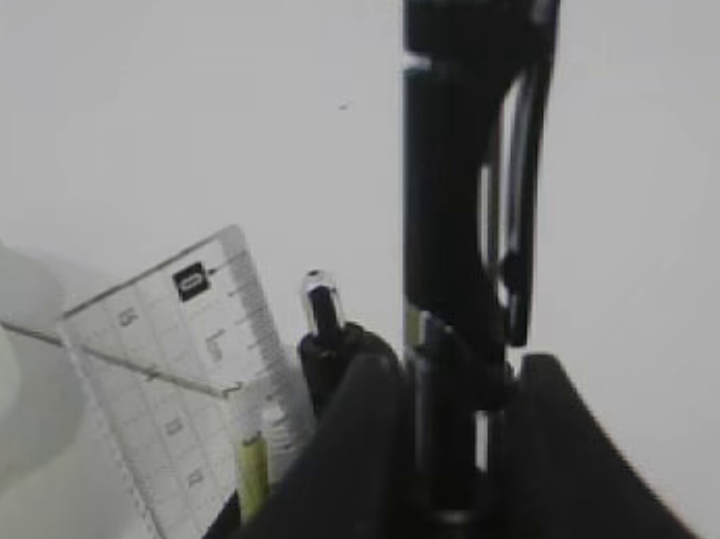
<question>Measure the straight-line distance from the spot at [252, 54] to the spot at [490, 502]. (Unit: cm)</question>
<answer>Just about 43.2 centimeters.</answer>
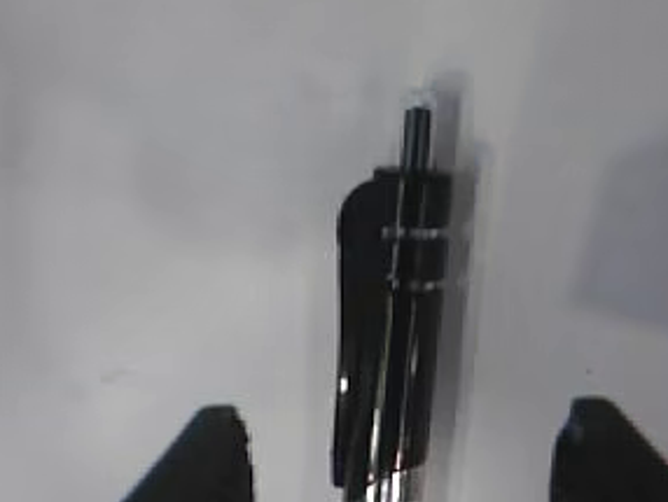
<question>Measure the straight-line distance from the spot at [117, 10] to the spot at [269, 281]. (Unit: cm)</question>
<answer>Just about 4.8 centimeters.</answer>
